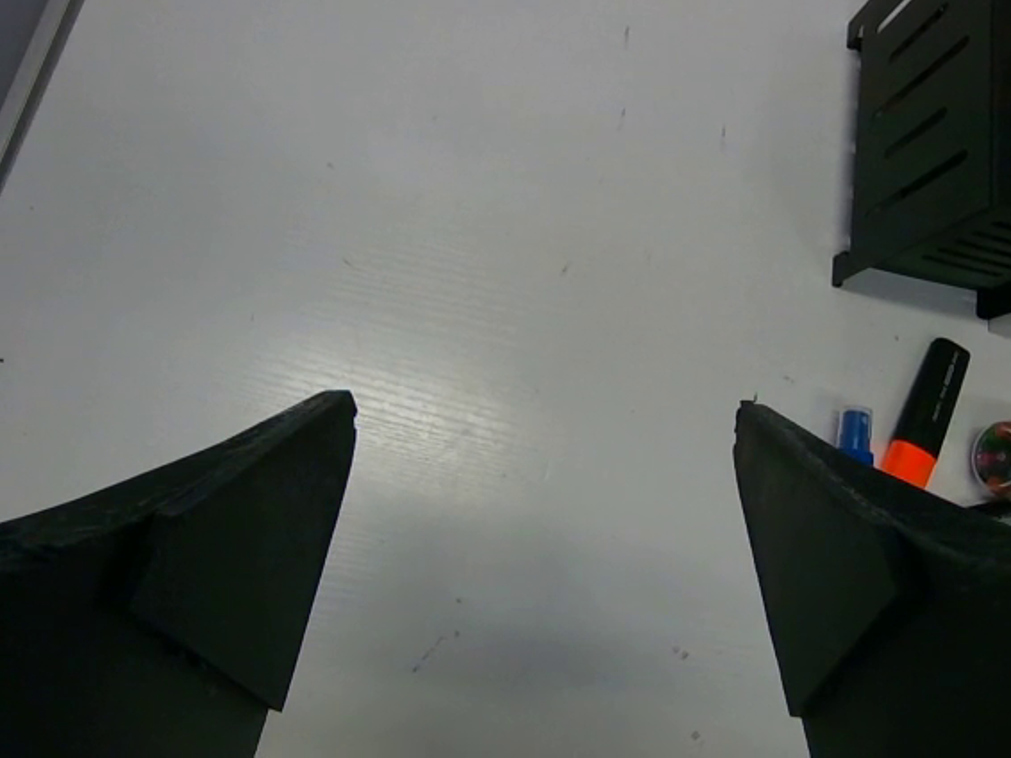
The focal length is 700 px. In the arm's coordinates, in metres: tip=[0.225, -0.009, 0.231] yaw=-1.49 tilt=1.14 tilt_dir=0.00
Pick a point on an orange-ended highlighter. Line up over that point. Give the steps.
Orange-ended highlighter: pixel (915, 446)
Going straight down, the gripper lands at: (475, 472)
Gap right in the picture ~ 0.244 m
Gap up in the picture ~ 0.018 m
Picture right, in the arm's axes = (cos(yaw), sin(yaw)) = (cos(-1.49), sin(-1.49)) = (0.081, -0.997)
Picture up, in the arm's axes = (-sin(yaw), cos(yaw)) = (0.997, 0.081)
Move = gap right * picture right + gap up * picture up = 0.244 * (0.081, -0.997) + 0.018 * (0.997, 0.081) = (0.038, -0.242) m
New position = tip + move = (0.225, -0.009) + (0.038, -0.242) = (0.263, -0.251) m
Length of the move = sqrt(0.038**2 + (-0.242)**2) = 0.245 m
Already lined up (within 0.02 m)? 0.245 >= 0.02, so no
